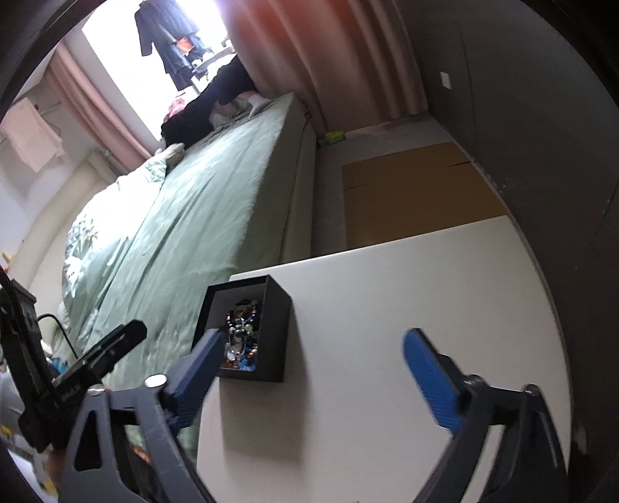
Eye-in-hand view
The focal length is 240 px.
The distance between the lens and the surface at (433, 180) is 93.0 centimetres.
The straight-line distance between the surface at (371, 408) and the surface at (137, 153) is 234.9 centimetres.
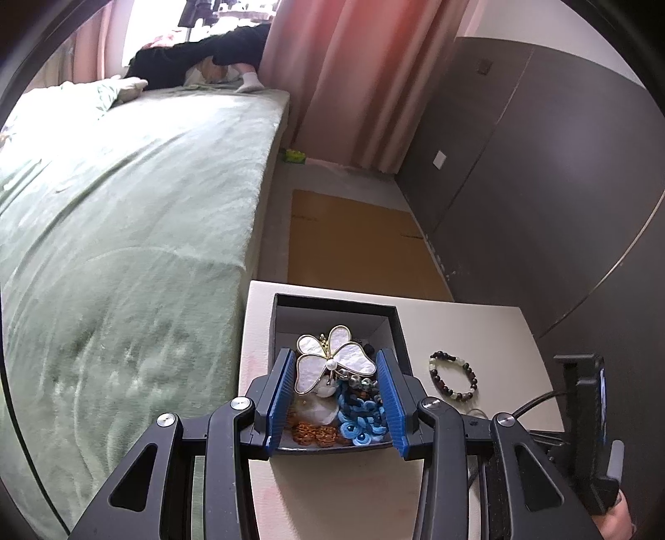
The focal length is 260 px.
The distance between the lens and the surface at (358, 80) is 105.1 centimetres.
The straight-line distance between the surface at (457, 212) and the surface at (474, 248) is 21.2 centimetres.
